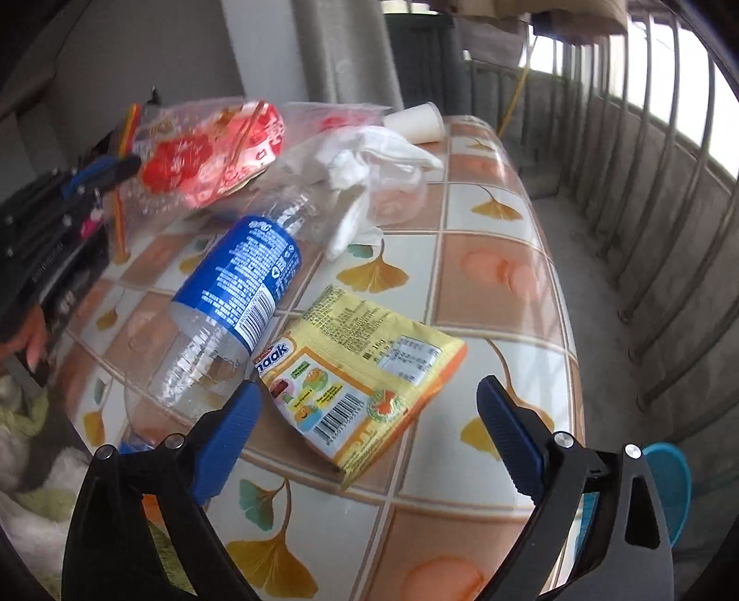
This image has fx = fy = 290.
Of pixel [568, 122] and pixel [407, 76], the lower depth value goes to pixel [407, 76].
Along the camera's viewing axis, pixel [391, 438] is 124 mm out.
The distance from the camera to pixel [572, 187] is 1080 mm.
Of pixel [410, 405] and pixel [491, 75], the one with the larger depth is pixel [491, 75].
From the lens, pixel [178, 478] is about 49 mm away.
